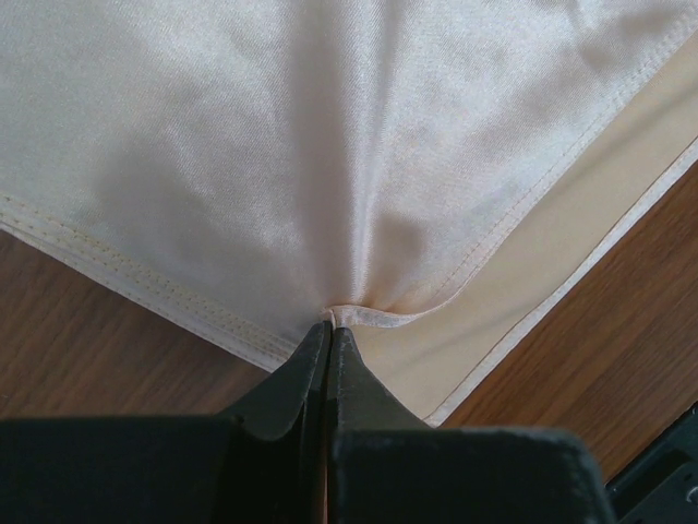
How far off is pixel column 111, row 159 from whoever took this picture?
116 mm, roughly.
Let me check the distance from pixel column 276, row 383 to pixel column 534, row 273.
Roughly 121 mm in a straight line.
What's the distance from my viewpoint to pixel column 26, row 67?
Roughly 103 mm from the viewpoint.
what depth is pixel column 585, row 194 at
Its depth is about 163 mm.
